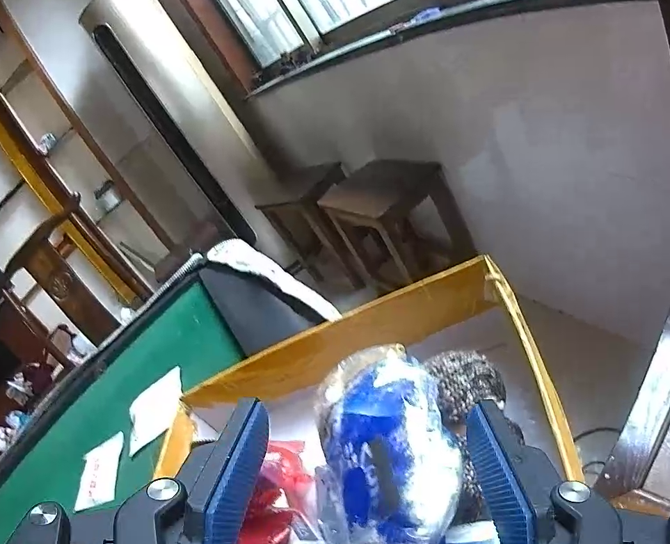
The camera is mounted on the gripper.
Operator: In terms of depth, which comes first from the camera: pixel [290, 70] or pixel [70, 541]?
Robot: Pixel [70, 541] sits closer.
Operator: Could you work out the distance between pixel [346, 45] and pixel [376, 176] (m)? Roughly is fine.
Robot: approx 0.5 m
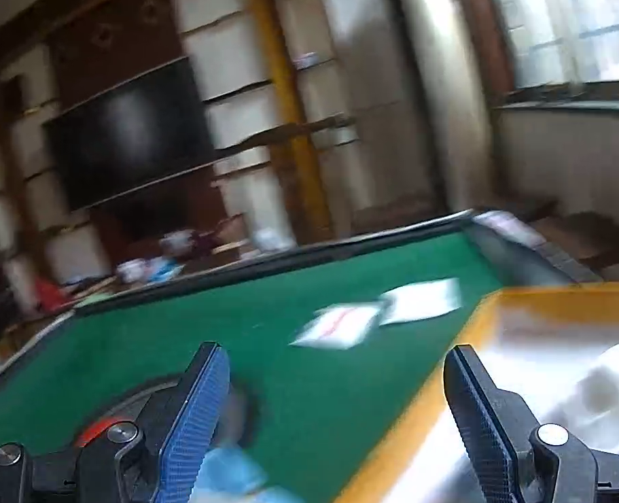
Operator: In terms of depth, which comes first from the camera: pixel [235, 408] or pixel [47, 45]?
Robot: Pixel [235, 408] sits closer.
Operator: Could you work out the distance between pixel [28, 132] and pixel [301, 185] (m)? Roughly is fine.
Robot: approx 2.3 m
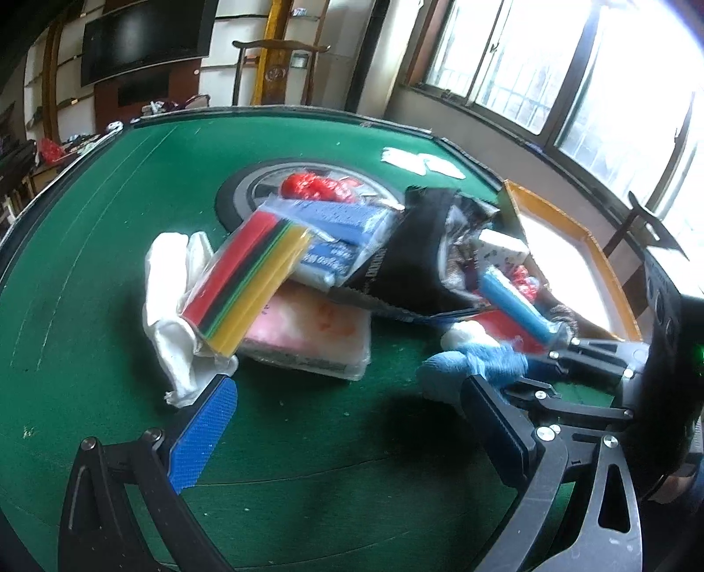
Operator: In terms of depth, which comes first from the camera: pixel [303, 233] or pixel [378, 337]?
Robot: Pixel [303, 233] sits closer.
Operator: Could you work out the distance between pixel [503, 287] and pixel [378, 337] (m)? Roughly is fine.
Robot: approx 0.1 m
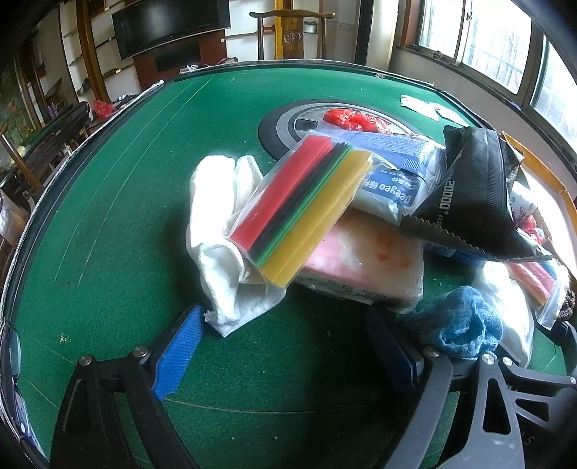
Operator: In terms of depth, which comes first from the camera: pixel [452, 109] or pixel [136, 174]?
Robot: Pixel [136, 174] sits closer.
